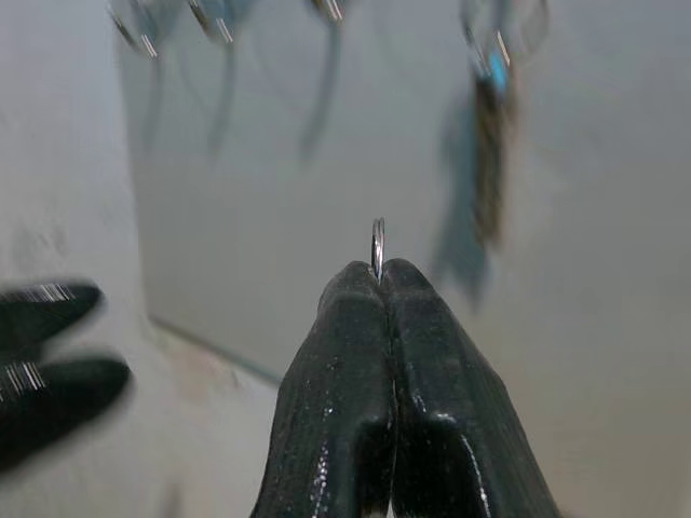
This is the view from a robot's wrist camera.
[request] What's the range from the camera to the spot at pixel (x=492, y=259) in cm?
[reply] Roughly 14.4 centimeters from the viewpoint.
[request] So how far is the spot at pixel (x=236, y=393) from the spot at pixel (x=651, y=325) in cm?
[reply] Approximately 22.2 centimeters.
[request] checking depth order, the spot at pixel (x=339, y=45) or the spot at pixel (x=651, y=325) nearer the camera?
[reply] The spot at pixel (x=651, y=325).
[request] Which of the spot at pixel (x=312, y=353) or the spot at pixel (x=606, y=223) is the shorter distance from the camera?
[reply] The spot at pixel (x=312, y=353) is nearer.
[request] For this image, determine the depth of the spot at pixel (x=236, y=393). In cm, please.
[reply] I'd estimate 26.7 centimeters.
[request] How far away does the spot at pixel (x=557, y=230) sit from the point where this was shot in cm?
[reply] 13.0 centimeters.
